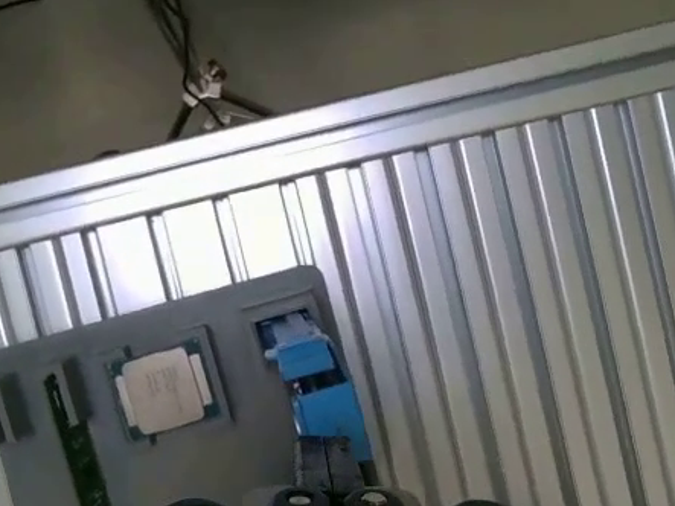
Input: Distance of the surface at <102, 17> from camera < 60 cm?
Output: no
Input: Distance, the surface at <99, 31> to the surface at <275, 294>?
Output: 100.9 cm
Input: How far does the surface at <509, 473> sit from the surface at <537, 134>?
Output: 19.9 cm
